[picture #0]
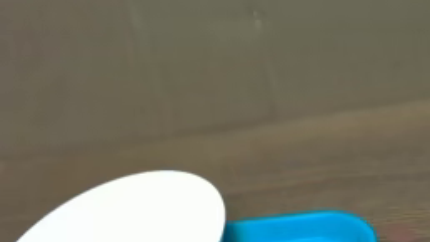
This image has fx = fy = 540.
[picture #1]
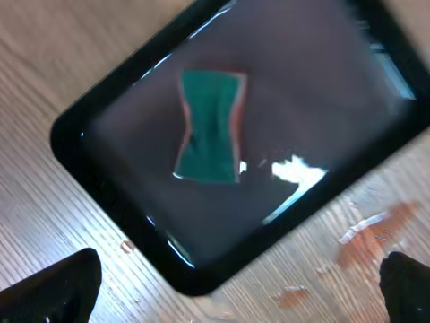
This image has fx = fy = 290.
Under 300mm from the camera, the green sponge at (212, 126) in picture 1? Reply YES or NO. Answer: YES
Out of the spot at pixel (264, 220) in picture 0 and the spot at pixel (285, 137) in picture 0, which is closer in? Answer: the spot at pixel (264, 220) in picture 0
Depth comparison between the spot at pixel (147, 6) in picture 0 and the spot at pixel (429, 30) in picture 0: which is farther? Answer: the spot at pixel (147, 6) in picture 0
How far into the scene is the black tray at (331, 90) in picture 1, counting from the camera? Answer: 248mm
